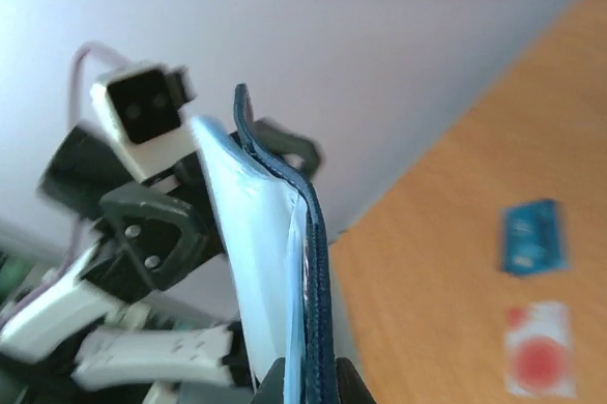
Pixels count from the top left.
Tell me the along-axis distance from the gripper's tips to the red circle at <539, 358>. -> approximately 21.1 cm
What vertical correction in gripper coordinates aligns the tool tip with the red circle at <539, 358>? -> down 18.9 cm
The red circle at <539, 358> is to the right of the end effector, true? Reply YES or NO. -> YES
